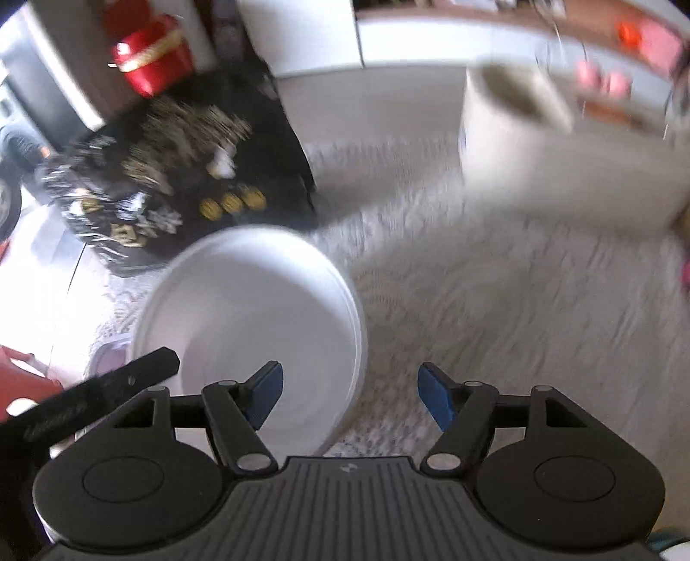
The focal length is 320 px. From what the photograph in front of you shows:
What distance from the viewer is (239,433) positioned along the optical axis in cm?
6.5

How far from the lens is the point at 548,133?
16.1cm

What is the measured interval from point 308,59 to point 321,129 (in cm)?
49.4

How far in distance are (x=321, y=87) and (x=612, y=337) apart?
130.8cm

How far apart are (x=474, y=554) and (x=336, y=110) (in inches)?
47.56

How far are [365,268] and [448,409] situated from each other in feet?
0.554

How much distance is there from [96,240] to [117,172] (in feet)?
0.303

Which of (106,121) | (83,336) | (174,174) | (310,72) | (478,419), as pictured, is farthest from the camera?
(310,72)

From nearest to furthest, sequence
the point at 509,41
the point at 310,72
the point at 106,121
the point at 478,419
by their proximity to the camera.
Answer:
the point at 478,419 < the point at 106,121 < the point at 509,41 < the point at 310,72

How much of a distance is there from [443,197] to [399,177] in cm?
4.6

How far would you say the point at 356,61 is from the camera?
1.127 metres

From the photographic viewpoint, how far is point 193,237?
0.244 m

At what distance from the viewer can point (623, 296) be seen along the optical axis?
0.201m

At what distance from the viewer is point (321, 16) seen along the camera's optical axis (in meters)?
0.923

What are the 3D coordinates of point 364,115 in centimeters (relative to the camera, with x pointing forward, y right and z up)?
(98.7, 4.8, 60.7)

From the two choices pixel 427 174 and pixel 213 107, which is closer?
pixel 213 107

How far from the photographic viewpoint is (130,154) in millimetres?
171

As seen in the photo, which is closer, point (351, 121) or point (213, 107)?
point (213, 107)

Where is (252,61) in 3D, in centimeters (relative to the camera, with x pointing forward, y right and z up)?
(15.0, -5.9, 13.8)

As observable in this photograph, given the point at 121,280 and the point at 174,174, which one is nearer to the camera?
the point at 174,174

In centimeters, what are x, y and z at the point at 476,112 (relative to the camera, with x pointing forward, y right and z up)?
(20.2, 9.5, 13.5)

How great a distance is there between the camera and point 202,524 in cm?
3.7

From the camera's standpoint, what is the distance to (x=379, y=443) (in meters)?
0.193
